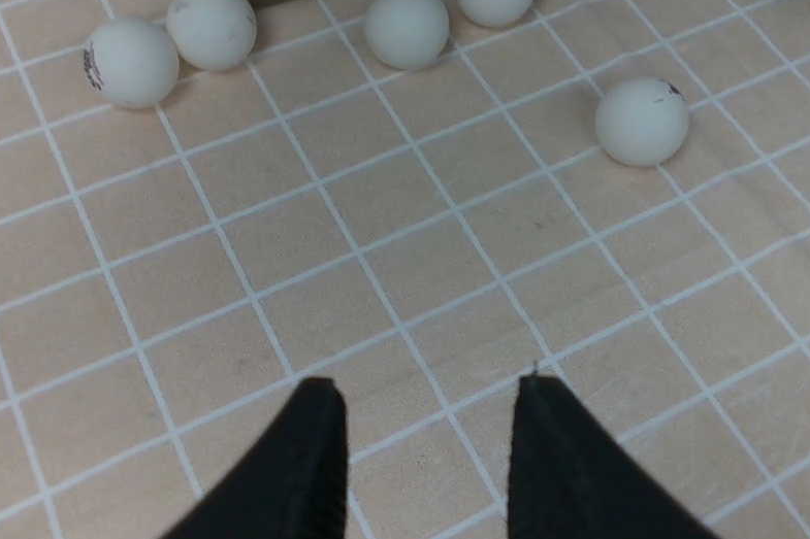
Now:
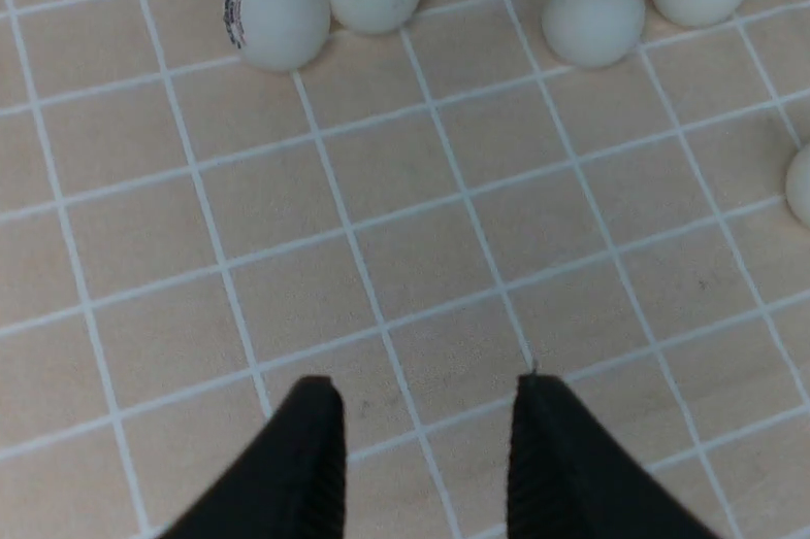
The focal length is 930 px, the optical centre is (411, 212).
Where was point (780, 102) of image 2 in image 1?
[588, 74]
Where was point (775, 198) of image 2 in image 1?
[594, 148]
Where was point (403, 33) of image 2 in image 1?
[251, 67]
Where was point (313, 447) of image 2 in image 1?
on the gripper
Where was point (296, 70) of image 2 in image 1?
[159, 107]
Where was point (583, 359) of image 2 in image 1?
[437, 299]
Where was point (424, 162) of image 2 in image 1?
[279, 162]
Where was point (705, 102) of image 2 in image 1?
[522, 83]
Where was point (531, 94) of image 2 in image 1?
[369, 98]
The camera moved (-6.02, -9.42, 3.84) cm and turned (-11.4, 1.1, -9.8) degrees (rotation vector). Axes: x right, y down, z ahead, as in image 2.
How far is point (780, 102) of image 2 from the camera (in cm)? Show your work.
Match in image 1: (588, 74)
Lens distortion: small
Corrected for the turn = (588, 74) rotated by (11.4, -1.1, 9.8) degrees = (616, -89)
Parallax in y = -89 - 102 = -191 px
Pixels from centre = -89 - 212 = -301 px
Depth = (focal length * move down - pixels from centre * move ahead) / parallax = (930 * (-9.42) - (-301) * 3.84) / (-191) = (-8760.6 - (-1155.84)) / (-191) = -7604.76 / (-191) = 39.8 cm
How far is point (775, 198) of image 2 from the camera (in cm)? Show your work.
Match in image 1: (594, 148)
Lens distortion: small
Corrected for the turn = (594, 148) rotated by (11.4, -1.1, 9.8) degrees = (605, -9)
Parallax in y = -9 - 198 = -207 px
Pixels from centre = -9 - 212 = -221 px
Depth = (focal length * move down - pixels from centre * move ahead) / parallax = (930 * (-9.42) - (-221) * 3.84) / (-207) = (-8760.6 - (-848.64)) / (-207) = -7911.96 / (-207) = 38.2 cm
